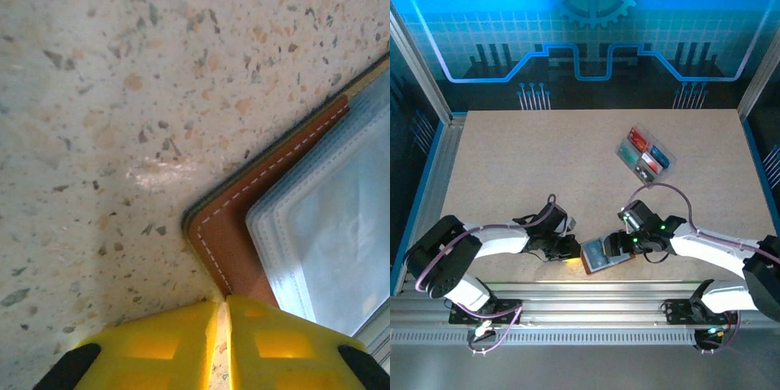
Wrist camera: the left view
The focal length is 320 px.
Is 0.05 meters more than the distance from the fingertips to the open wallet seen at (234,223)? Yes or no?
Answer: Yes
